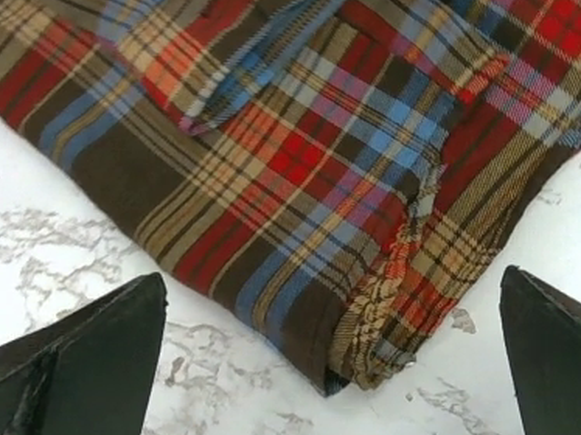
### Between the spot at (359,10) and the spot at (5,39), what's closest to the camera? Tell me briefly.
That would be the spot at (359,10).

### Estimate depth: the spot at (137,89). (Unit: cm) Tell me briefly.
The depth is 25.5 cm.

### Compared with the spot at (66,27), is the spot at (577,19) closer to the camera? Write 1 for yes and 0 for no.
1

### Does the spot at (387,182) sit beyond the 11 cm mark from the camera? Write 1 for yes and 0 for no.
1

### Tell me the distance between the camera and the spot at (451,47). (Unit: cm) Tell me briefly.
Roughly 21.2 cm.

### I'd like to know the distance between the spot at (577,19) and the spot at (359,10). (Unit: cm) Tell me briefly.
Roughly 7.9 cm.

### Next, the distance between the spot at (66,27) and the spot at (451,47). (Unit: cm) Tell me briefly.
Around 16.2 cm.

